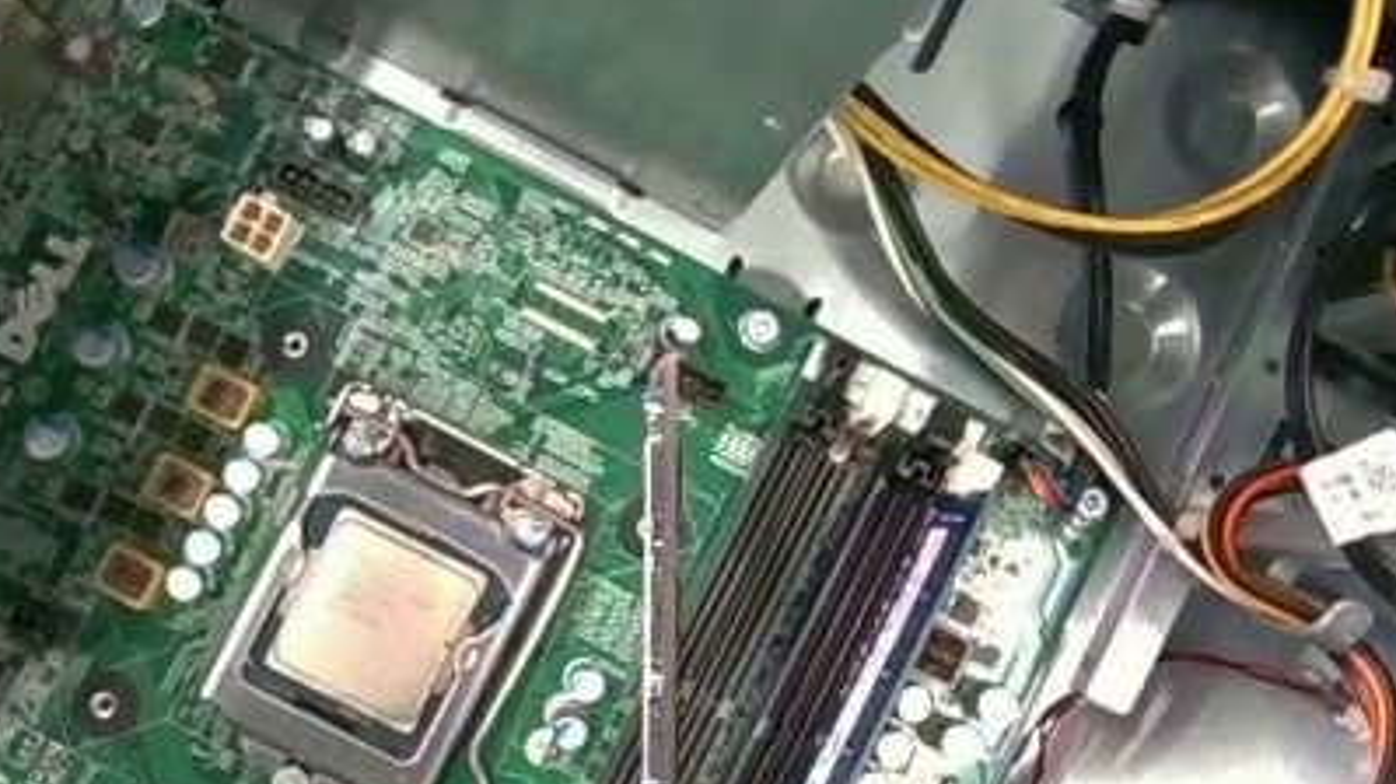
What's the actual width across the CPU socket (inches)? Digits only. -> 1.9
